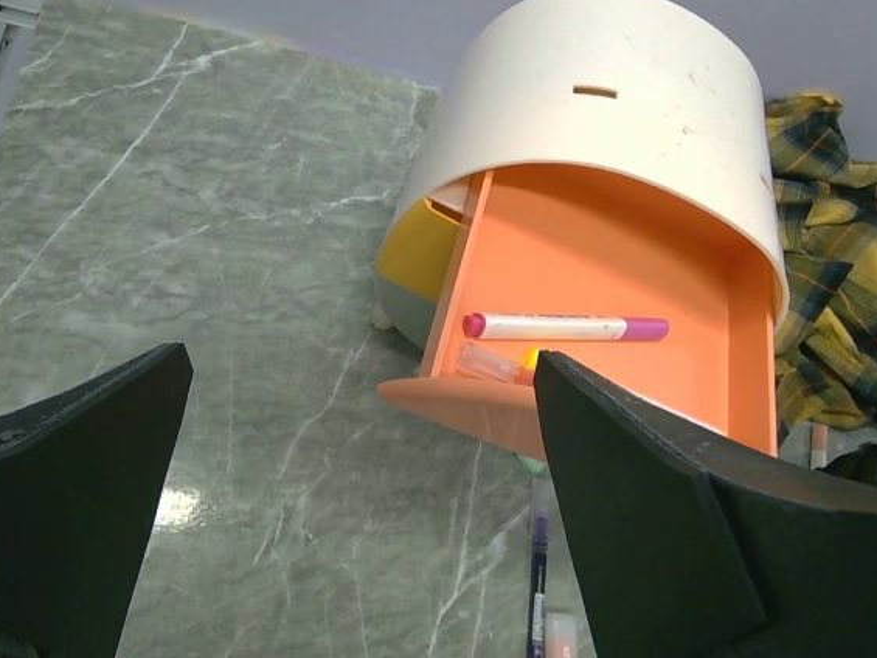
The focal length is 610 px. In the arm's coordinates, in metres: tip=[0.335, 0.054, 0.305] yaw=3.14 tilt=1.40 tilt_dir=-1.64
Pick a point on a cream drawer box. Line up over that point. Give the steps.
Cream drawer box: pixel (604, 84)
Spot straight below the gripper: (224, 521)
Offset right in the image ≈ 0.142 m
Offset up in the image ≈ 0.193 m
Image right, in the arm's axes = (cos(yaw), sin(yaw)) = (cos(3.14), sin(3.14)) = (-1.000, 0.002)
Image up, in the arm's axes = (-sin(yaw), cos(yaw)) = (-0.002, -1.000)
Move = offset right × image right + offset up × image up = 0.142 × (-1.000, 0.002) + 0.193 × (-0.002, -1.000) = (-0.142, -0.193) m
New position = tip + move = (0.335, 0.054) + (-0.142, -0.193) = (0.193, -0.139) m
Length of the move = √((-0.142)² + (-0.193)²) = 0.240 m
Lined up before the move (within 0.02 m)? 0.240 ≥ 0.02, so no
